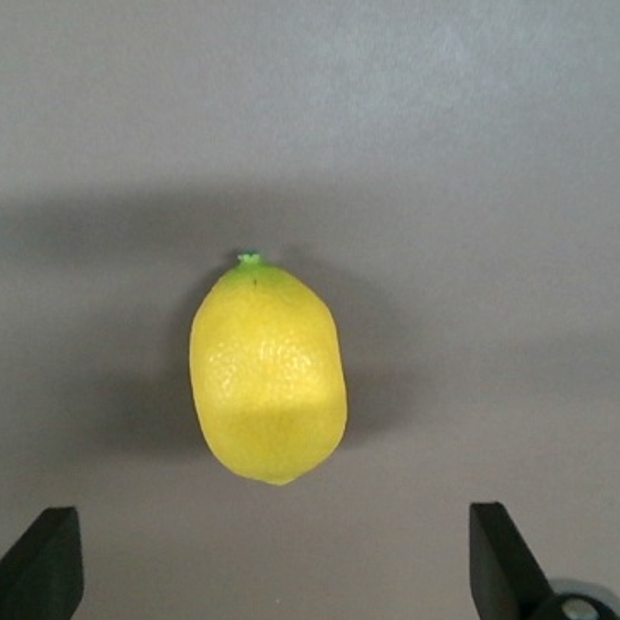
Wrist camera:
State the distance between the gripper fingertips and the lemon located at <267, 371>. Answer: Roughly 3.1 in
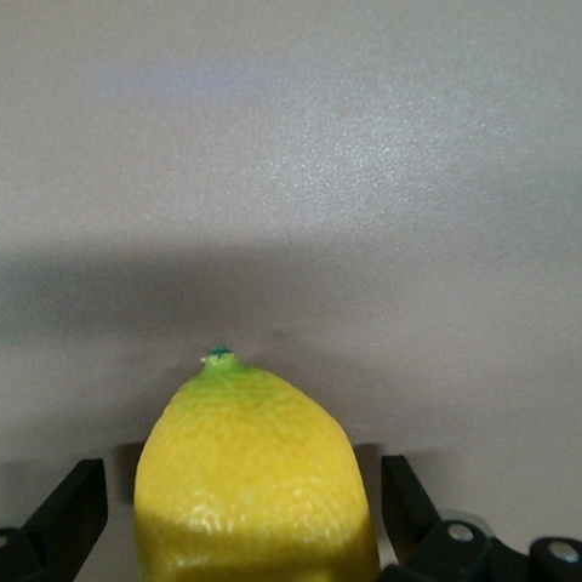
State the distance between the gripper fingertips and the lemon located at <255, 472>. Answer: Roughly 2.6 in
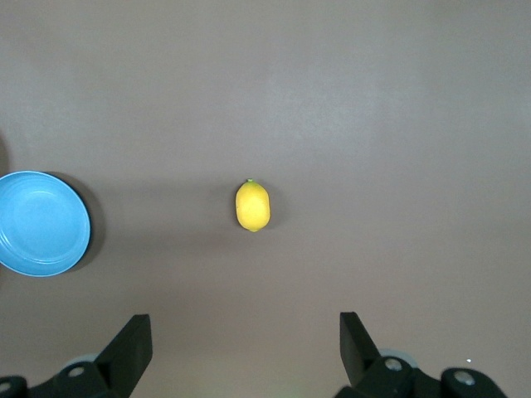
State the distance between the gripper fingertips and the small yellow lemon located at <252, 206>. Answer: Roughly 15.3 in
